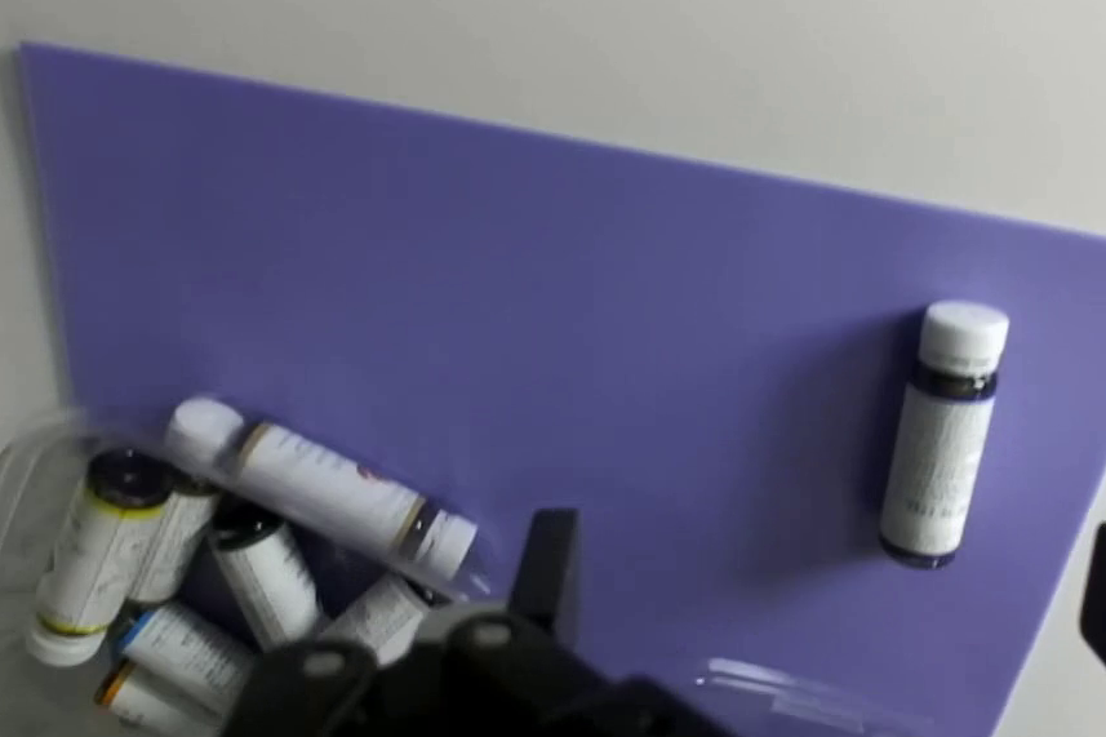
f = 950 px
**Question:** Any idea how wide the bottle @ (962, 331) is, in mm?
**Answer:** 23 mm

